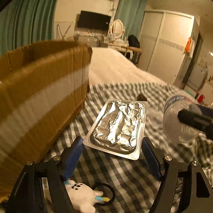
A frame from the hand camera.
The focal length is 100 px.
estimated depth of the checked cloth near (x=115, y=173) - 14.8 cm.
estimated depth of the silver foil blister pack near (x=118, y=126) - 12.9 cm.
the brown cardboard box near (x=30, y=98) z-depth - 7.9 cm.
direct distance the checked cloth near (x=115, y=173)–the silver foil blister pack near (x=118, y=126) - 9.4 cm.
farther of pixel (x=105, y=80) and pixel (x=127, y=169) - Pixel (x=105, y=80).
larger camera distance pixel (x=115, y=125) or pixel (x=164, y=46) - Pixel (x=164, y=46).
